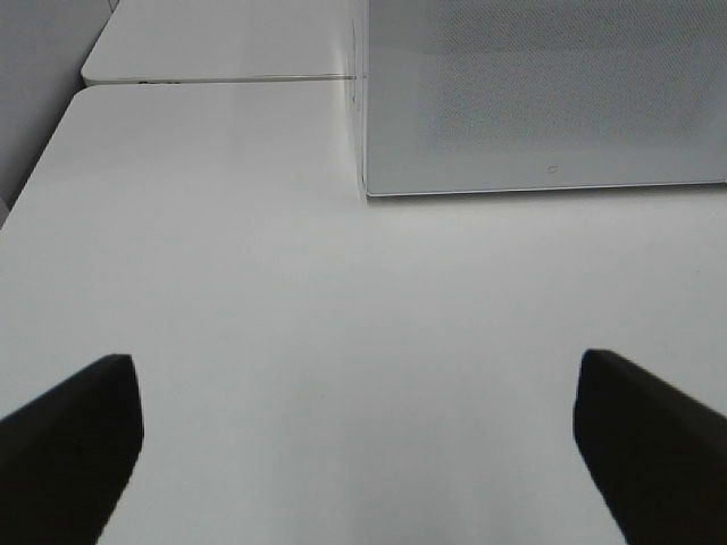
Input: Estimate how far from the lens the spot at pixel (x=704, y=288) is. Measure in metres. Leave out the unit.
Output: 0.39
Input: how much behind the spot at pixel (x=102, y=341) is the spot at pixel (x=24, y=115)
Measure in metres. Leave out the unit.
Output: 0.16
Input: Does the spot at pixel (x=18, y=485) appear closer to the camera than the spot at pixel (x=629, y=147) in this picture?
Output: Yes
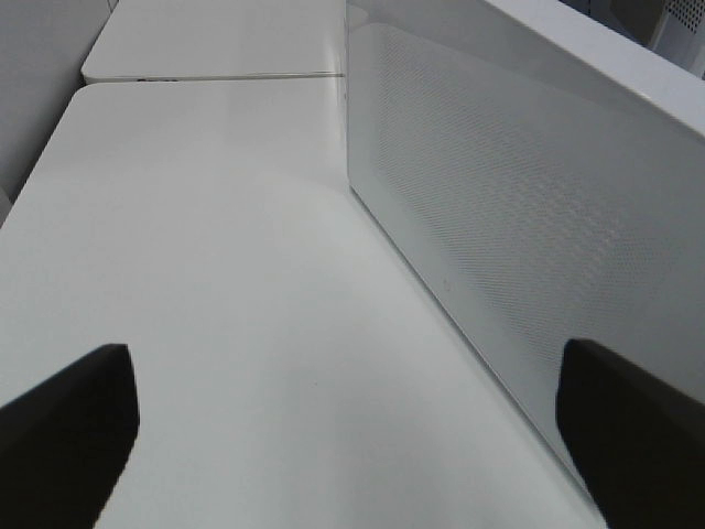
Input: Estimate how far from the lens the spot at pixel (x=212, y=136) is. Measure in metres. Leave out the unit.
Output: 0.54
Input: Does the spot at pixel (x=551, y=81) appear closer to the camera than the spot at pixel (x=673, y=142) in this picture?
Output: No
